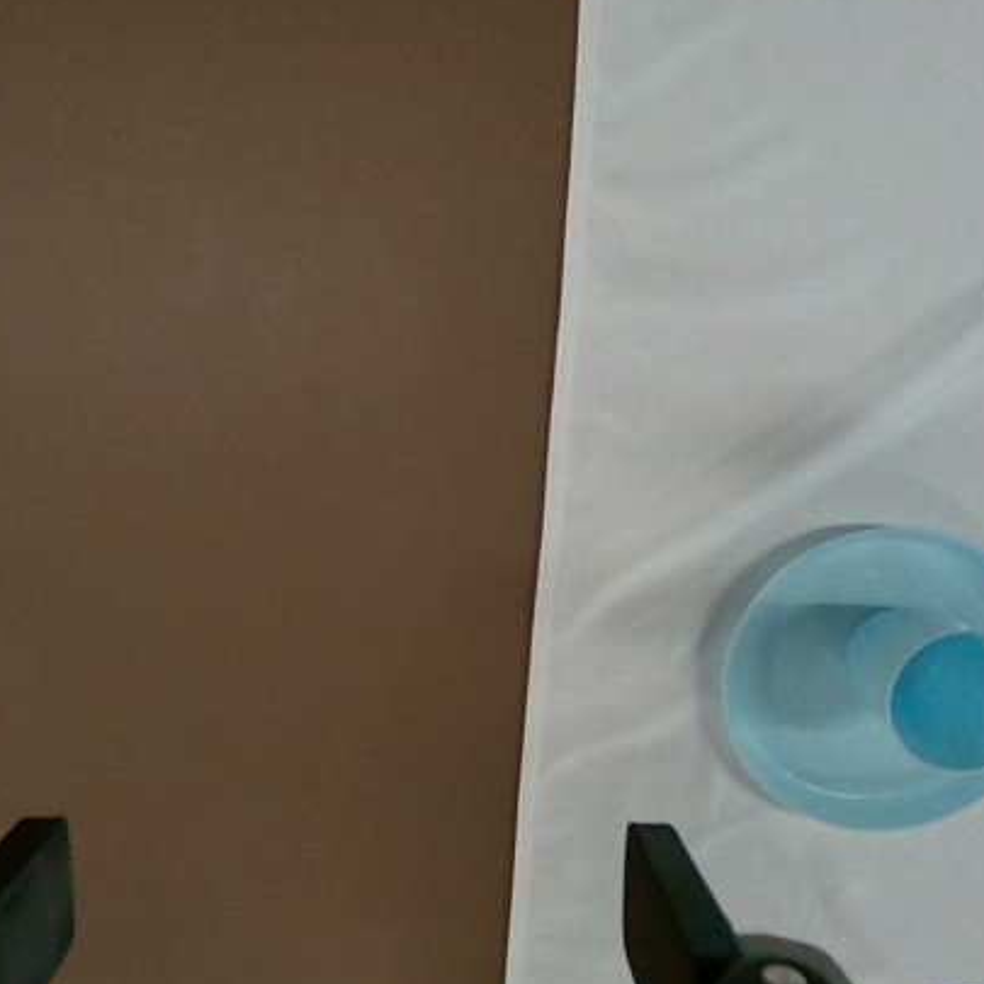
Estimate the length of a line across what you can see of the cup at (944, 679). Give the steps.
Physical size ≈ 7.2 cm
Edge pixels: (909, 751), (971, 627)
Size in pixels = sqrt((971 - 909)^2 + (751 - 627)^2) = 139 px
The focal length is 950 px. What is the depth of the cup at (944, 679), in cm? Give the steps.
Distance from the camera = focal length * physical size / size in pixels = 950 * 7.2 / 139 = 49.2 cm
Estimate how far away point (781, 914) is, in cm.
59.1
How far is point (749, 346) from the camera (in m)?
0.534
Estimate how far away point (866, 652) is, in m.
0.528
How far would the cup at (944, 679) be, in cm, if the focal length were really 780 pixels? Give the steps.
Distance from the camera = focal length * physical size / size in pixels = 780 * 7.2 / 139 = 40.4 cm
